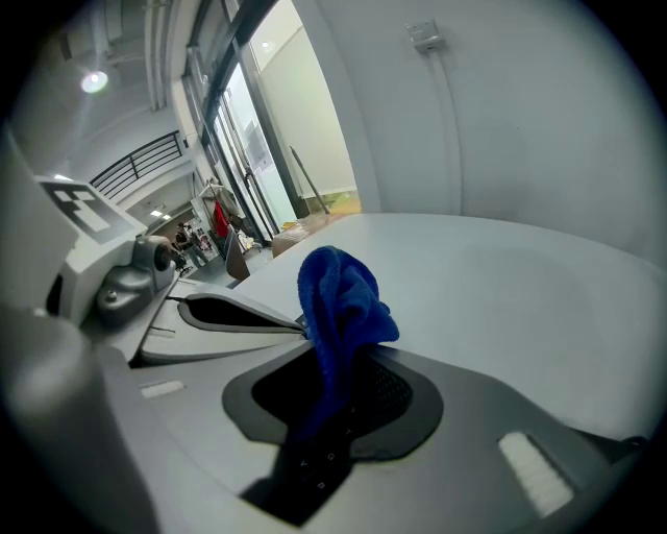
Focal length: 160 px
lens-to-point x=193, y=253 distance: 3106 mm.
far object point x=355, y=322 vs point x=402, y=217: Point x=402, y=217.
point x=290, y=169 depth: 1269 mm.
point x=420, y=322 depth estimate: 157 mm.
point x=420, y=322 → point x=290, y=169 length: 1509 mm.
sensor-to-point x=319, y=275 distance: 95 mm.
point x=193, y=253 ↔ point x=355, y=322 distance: 4658 mm.
